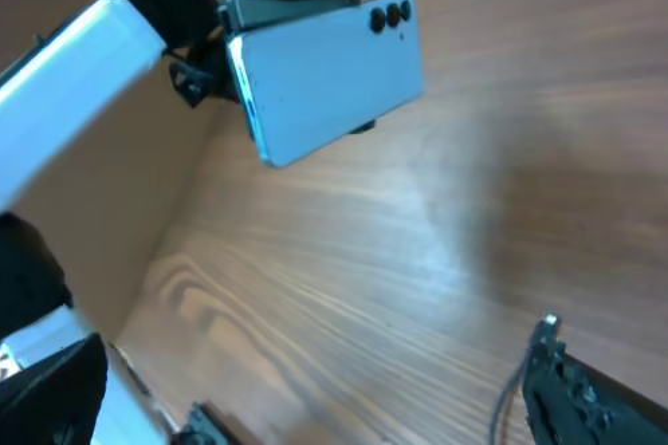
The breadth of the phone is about 6.8 centimeters.
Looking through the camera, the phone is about 25.0 centimeters away.
